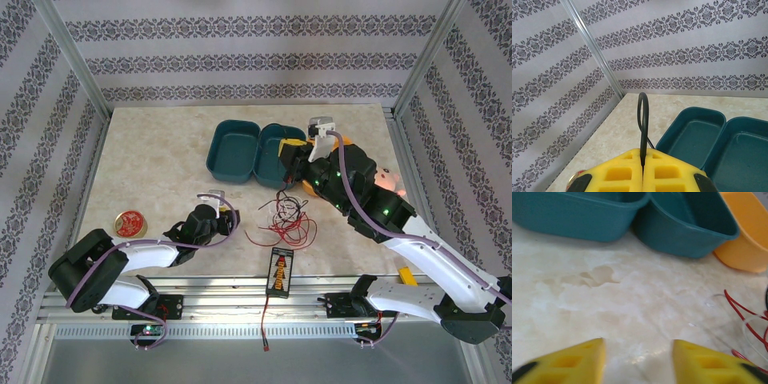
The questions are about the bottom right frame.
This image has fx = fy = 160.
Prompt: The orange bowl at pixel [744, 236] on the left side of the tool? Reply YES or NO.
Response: NO

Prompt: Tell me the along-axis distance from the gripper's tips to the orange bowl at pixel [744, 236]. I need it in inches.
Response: 7.3 inches

